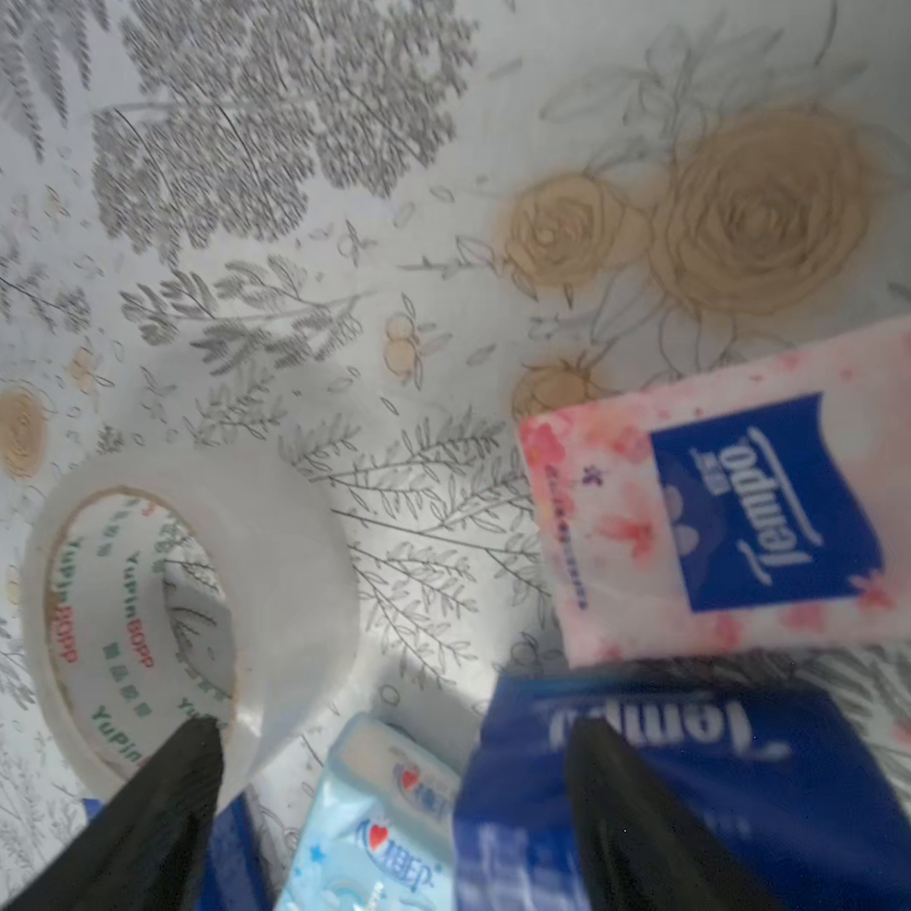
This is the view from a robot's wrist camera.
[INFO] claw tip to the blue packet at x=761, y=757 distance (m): 0.062
